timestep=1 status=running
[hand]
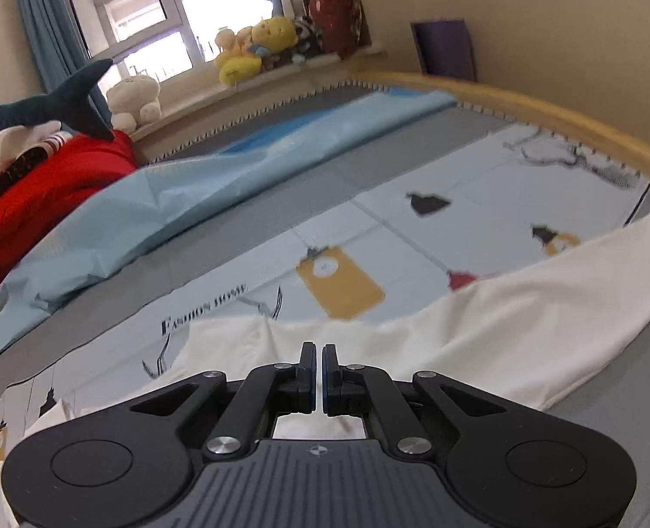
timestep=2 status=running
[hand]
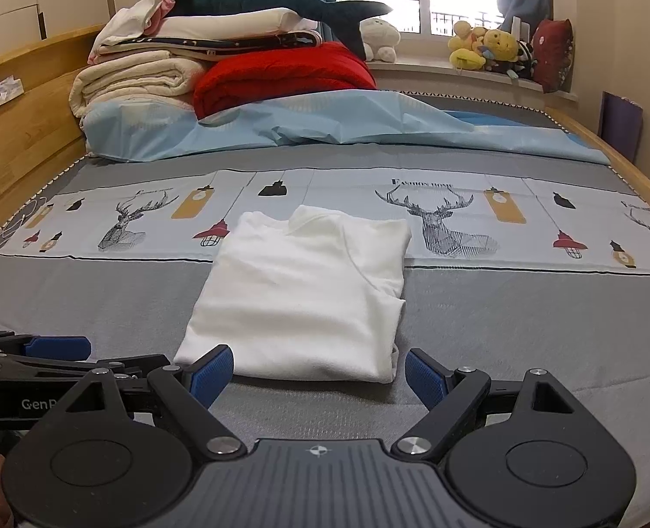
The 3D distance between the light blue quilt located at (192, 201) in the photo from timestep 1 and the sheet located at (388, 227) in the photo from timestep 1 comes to 34.5 centimeters.
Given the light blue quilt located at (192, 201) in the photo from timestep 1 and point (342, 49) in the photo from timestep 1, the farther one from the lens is point (342, 49) in the photo from timestep 1.
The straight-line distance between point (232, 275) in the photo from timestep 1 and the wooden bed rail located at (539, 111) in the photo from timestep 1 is 65.3 centimeters.
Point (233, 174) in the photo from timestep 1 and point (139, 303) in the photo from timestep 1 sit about 29.9 centimeters from each other.
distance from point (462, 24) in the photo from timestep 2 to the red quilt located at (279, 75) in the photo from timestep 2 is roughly 106.6 centimeters
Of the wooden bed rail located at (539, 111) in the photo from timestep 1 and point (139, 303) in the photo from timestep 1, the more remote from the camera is the wooden bed rail located at (539, 111) in the photo from timestep 1.
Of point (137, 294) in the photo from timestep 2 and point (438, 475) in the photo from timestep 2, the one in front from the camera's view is point (438, 475) in the photo from timestep 2.
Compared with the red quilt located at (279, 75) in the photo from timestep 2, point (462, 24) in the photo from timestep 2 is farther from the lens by 33.7 centimeters.
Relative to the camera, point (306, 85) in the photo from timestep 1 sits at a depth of 109.4 centimeters.
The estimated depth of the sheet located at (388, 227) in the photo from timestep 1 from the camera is 39.9 centimeters.
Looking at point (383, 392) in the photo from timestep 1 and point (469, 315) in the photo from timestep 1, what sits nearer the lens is point (383, 392) in the photo from timestep 1.
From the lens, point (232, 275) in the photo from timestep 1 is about 40.9 centimeters away.
